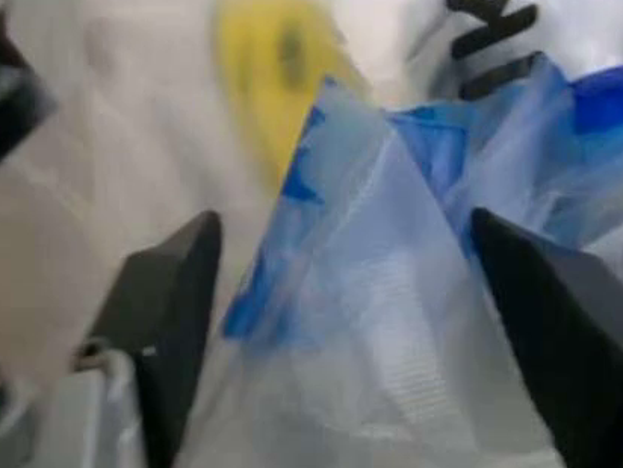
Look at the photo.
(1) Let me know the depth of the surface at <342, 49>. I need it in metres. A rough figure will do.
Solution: 0.24 m
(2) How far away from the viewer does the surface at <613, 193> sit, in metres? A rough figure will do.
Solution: 0.18 m
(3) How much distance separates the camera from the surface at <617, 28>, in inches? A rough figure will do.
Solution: 7 in
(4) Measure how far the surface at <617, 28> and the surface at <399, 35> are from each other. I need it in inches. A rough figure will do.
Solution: 3 in
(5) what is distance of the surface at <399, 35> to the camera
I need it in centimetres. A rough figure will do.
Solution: 22 cm
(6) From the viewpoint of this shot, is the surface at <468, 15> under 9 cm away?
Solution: No
